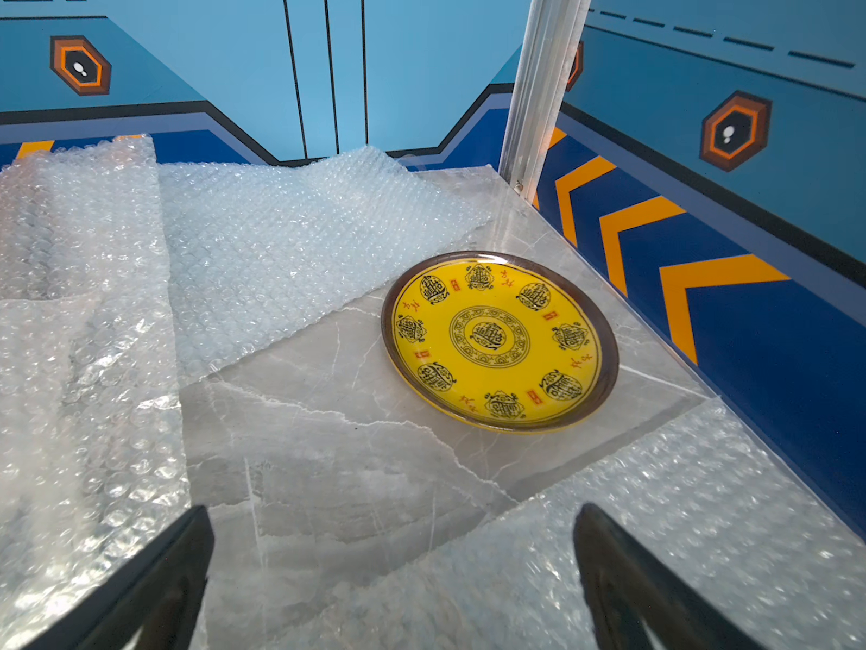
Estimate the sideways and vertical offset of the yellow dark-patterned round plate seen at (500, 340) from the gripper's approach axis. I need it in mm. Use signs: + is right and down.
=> (73, 39)
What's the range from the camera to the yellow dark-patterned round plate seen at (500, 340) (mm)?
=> 255
